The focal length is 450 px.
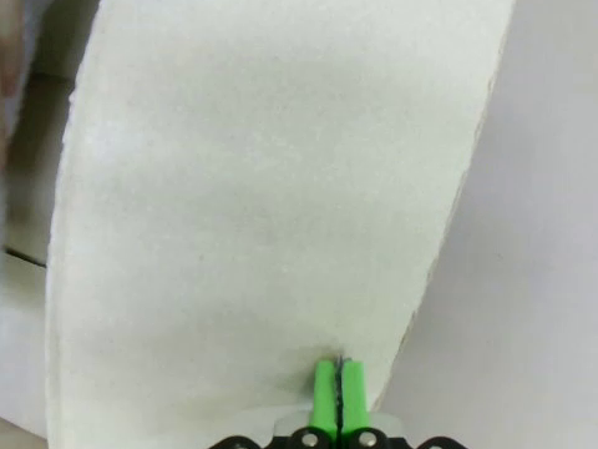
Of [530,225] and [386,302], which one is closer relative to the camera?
[386,302]

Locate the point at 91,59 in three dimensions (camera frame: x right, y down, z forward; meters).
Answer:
(-0.050, -0.041, 0.095)

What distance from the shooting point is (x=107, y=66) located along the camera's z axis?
0.096 meters

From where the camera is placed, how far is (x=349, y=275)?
0.402 ft

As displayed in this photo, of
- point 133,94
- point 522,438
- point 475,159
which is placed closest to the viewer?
point 133,94

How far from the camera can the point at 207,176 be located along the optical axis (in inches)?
4.18

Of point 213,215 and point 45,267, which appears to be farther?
point 45,267

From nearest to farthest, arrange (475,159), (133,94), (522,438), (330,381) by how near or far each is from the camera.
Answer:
(133,94)
(330,381)
(475,159)
(522,438)

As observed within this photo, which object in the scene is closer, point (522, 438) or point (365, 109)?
point (365, 109)

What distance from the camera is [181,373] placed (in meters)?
0.120

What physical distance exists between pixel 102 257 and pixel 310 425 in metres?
0.067

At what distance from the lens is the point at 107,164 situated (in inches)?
3.95

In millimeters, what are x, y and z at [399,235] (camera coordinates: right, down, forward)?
(28, 3, 122)

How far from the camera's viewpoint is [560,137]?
0.190 m

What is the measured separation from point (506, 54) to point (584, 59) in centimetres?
4.6

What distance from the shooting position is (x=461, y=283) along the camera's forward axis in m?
0.206

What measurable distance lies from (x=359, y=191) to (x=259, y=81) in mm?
38

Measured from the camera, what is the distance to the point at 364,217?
0.119m

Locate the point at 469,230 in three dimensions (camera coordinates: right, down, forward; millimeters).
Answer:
(81, 2, 201)

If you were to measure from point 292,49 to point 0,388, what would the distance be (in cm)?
27.0

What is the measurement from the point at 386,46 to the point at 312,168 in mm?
37

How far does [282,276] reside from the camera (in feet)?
0.388

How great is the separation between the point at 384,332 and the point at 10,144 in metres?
0.205
